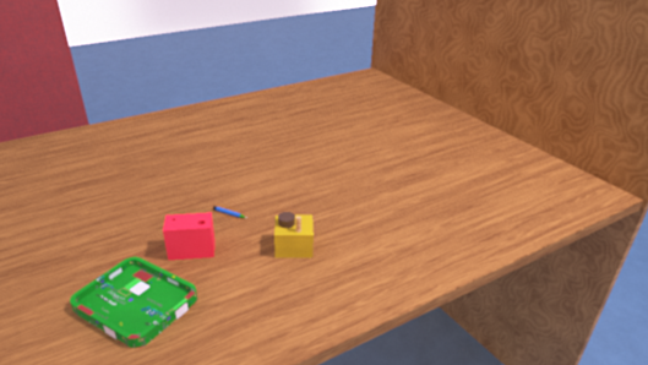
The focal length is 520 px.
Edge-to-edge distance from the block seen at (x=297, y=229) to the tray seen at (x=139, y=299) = 17.4 cm
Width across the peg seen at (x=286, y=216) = 3.4 cm
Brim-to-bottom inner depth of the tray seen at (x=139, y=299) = 1.4 cm
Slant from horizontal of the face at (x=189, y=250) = 90 deg
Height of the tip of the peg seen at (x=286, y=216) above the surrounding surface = 1.7 cm
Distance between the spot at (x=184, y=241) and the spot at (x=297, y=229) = 21.9 cm
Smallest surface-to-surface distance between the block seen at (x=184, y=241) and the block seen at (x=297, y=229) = 12.1 cm
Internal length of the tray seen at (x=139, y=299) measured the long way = 15.9 cm
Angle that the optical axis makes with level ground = 31 deg
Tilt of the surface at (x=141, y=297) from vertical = 90 deg
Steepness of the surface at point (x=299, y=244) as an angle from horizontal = 90 deg
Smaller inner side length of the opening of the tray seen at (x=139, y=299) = 13.5 cm
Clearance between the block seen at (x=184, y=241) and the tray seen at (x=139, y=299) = 4.1 cm
